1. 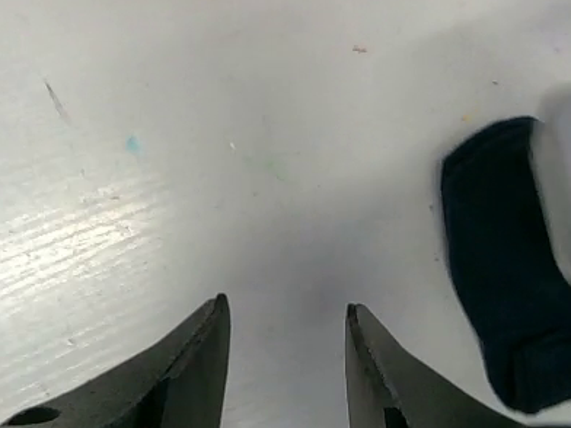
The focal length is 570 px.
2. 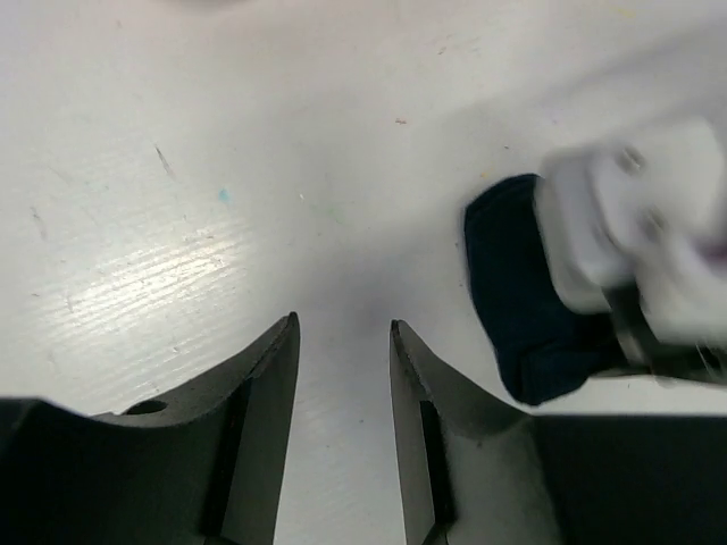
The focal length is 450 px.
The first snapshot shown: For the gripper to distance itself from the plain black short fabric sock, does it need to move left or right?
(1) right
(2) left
2
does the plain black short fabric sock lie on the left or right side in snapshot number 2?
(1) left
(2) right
2
